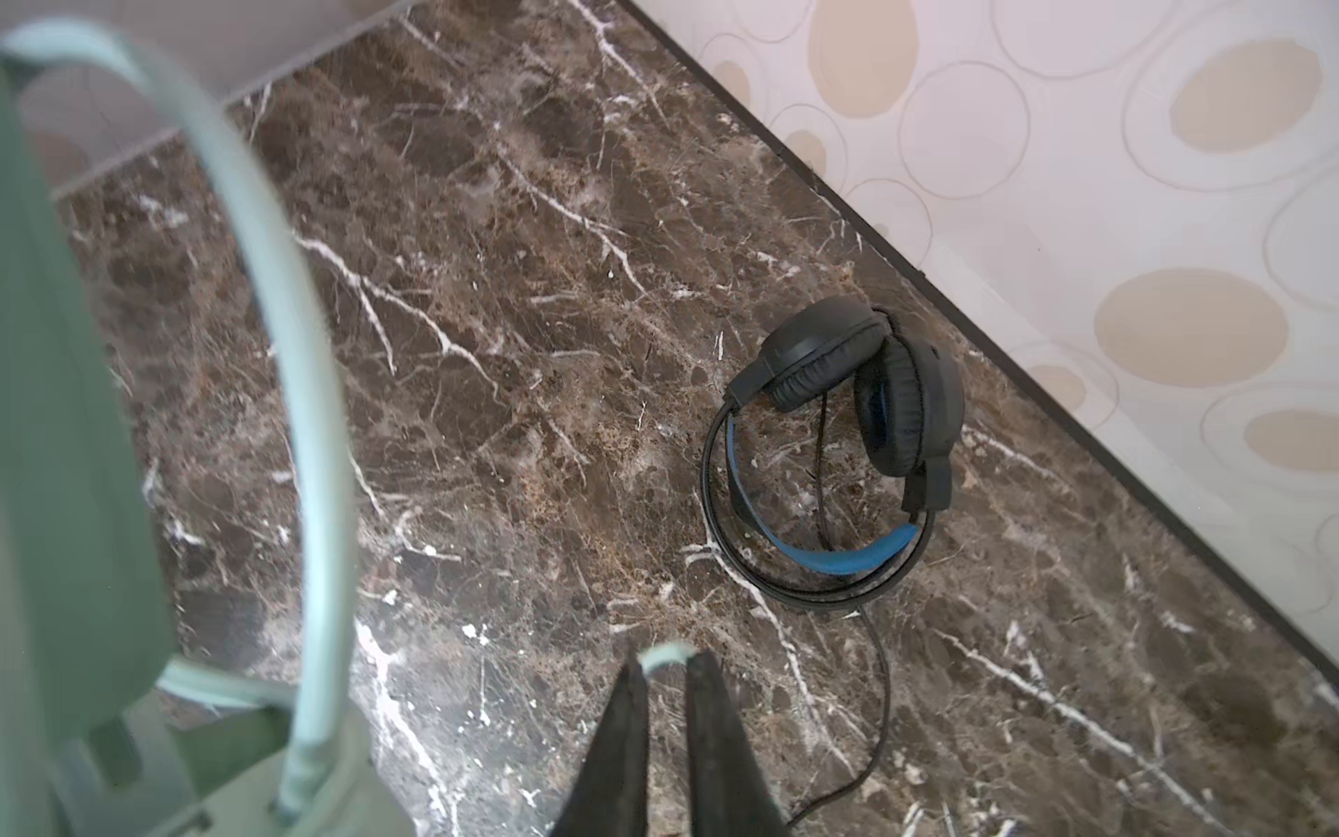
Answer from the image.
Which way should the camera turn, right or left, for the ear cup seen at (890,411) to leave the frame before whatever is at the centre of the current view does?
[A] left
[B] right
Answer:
A
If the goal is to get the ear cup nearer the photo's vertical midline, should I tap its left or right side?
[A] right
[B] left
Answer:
A
